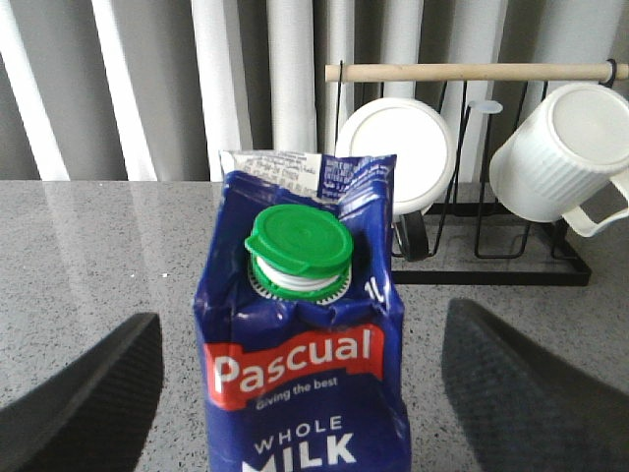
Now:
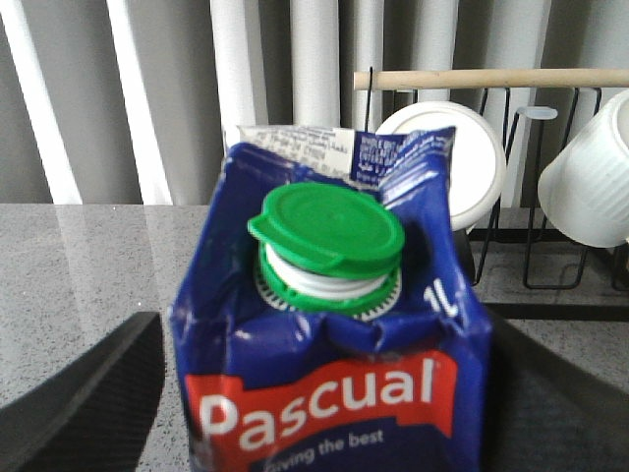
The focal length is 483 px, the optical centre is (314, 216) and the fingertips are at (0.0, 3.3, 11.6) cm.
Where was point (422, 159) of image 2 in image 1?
[369, 184]
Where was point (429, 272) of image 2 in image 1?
[369, 271]
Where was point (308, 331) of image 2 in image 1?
[286, 313]
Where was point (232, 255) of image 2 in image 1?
[231, 259]
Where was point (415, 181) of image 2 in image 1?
[363, 201]
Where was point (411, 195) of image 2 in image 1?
[360, 211]
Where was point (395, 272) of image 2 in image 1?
[347, 270]
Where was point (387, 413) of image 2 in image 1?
[340, 365]
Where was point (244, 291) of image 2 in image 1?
[241, 285]
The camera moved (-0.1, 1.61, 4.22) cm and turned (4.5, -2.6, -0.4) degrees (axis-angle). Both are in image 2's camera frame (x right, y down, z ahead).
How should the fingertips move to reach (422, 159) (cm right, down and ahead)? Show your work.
Match in image 1: (369, 184)
Lens distortion: small
Without the rotation = (369, 184) rotated by (-4.5, 2.6, 0.4) degrees = (391, 222)
Shift in y = 222 - 159 = 63 px
Pixels from centre = 222 - 216 = 6 px
Depth = (focal length * move down - pixels from centre * move ahead) / shift = (483 * 1.61 - 6 * 4.22) / 63 = (777.63 - 25.32) / 63 = 752.31 / 63 = 11.9 cm
Right of the camera = (x - centre x) * depth / focal length = (422 - 314) * 11.9 / 483 = 2.7 cm
Down from the camera = (y - centre y) * depth / focal length = (159 - 216) * 11.9 / 483 = -1.4 cm
Offset = (right, down, depth) - fingertips = (2.7, -1.4, 11.9) - (0.0, 3.3, 11.6) = (2.7, -4.7, 0.3) cm
Between the fingers? no
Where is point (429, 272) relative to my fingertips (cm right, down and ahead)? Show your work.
Match in image 1: (369, 271)
Lens distortion: small
Without the rotation = (369, 271) rotated by (-4.5, 2.6, 0.4) degrees = (392, 311)
Shift in y = 311 - 272 = 39 px
Pixels from centre = 311 - 216 = 95 px
Depth = (focal length * move down - pixels from centre * move ahead) / shift = (483 * 1.61 - 95 * 4.22) / 39 = (777.63 - 400.9) / 39 = 376.73 / 39 = 9.7 cm
Right of the camera = (x - centre x) * depth / focal length = (429 - 314) * 9.7 / 483 = 2.3 cm
Down from the camera = (y - centre y) * depth / focal length = (272 - 216) * 9.7 / 483 = 1.1 cm
Offset = (right, down, depth) - fingertips = (2.3, 1.1, 9.7) - (0.0, 3.3, 11.6) = (2.3, -2.2, -1.9) cm
Between the fingers? no
